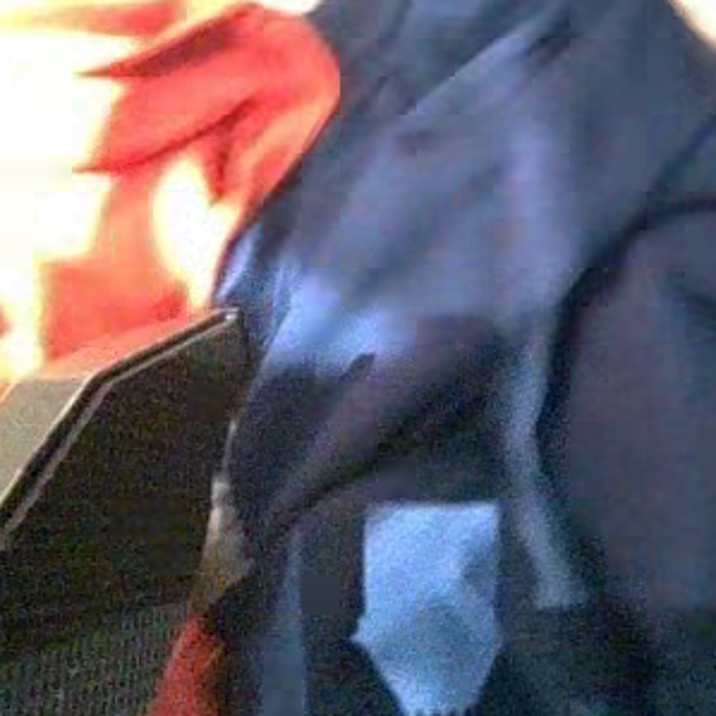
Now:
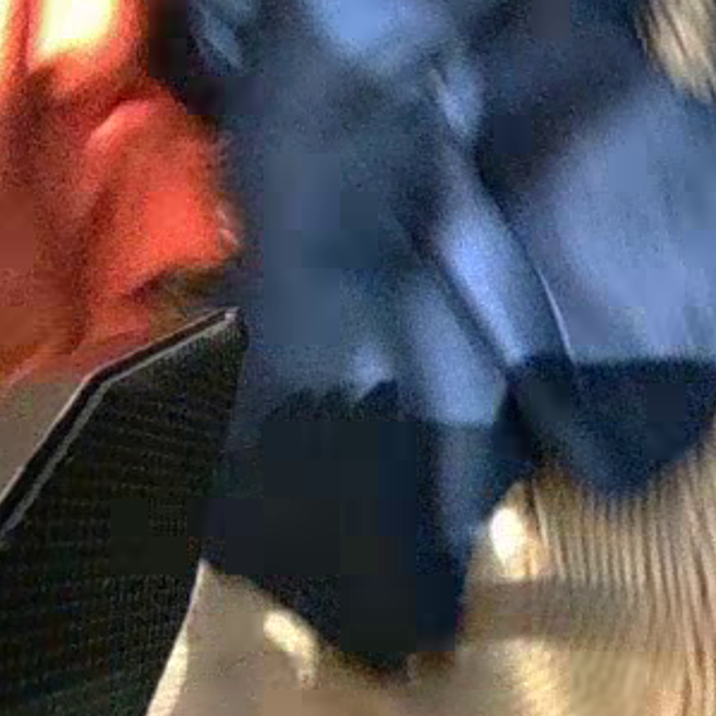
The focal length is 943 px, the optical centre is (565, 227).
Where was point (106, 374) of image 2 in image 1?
on the gripper
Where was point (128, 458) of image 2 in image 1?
on the gripper
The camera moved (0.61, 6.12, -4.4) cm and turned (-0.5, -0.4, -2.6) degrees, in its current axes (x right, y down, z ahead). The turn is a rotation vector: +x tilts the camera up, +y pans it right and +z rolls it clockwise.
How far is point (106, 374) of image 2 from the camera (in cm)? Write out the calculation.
Same point in image 1: it moves with the camera, so can't triangulate
Depth by eye: about 8.0 cm
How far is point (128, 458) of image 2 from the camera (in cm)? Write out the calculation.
Same point in image 1: it moves with the camera, so can't triangulate
Depth by eye: about 8.0 cm
